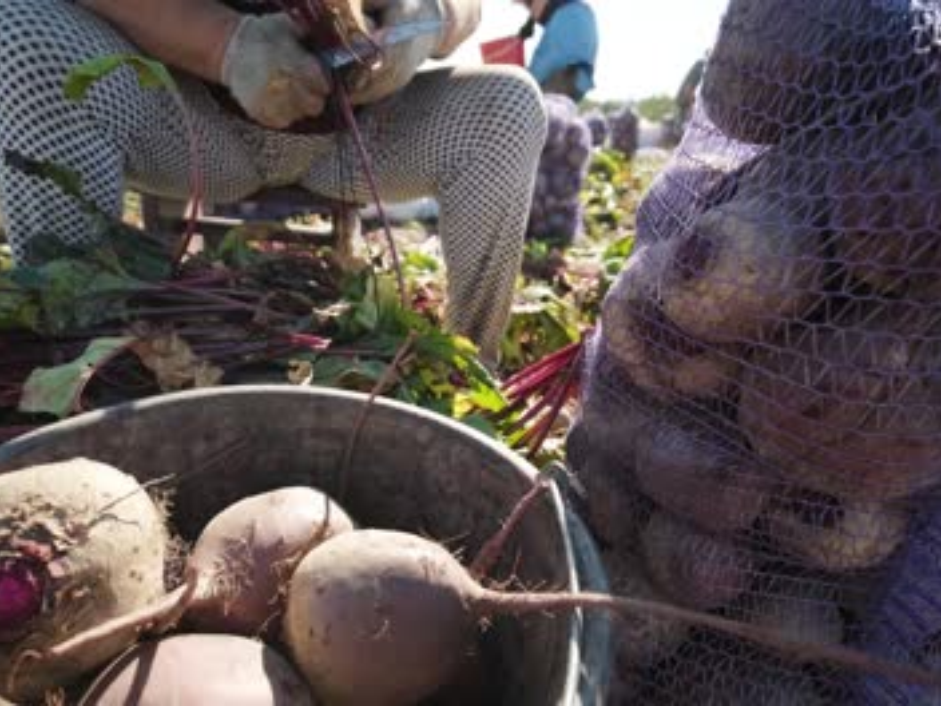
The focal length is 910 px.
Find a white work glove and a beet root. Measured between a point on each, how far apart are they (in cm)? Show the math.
White work glove: at (274, 73), depth ~ 85.6 cm
Beet root: at (257, 557), depth ~ 51.9 cm
Gap in the image plane ~ 38.1 cm
Depth gap = 85.6 - 51.9 = 33.7 cm
Total distance = sqrt(gap in the image plane**2 + depth gap**2) = sqrt(38.1**2 + 33.7**2) = 50.9 cm
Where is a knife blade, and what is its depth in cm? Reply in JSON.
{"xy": [378, 44], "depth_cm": 88.5}
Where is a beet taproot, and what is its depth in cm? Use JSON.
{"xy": [862, 402], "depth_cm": 51.9}
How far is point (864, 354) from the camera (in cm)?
52.2
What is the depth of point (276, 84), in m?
0.862
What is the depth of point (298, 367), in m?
0.758
